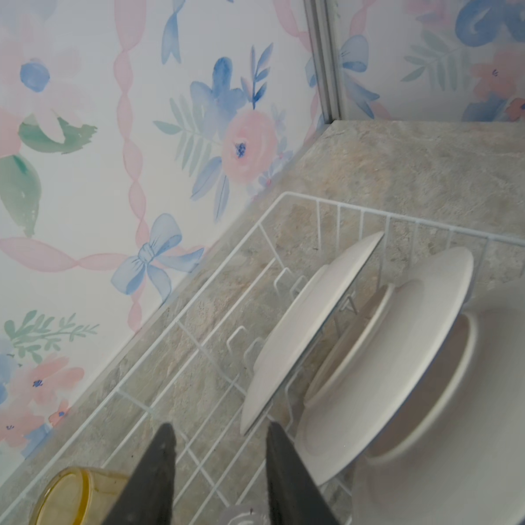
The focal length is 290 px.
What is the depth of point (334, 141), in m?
0.583
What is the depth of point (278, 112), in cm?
58.2
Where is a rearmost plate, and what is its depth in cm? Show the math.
Position in the image: (306, 327)
Edge pixels: (242, 407), (357, 242)
Size in the image = √((357 − 242)² + (407 − 242)²) = 201 px
Real size ≈ 13.7 cm
Distance = focal length × real size ÷ size in the image = 290 × 13.7 ÷ 201 = 19.8 cm
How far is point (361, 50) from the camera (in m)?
0.555
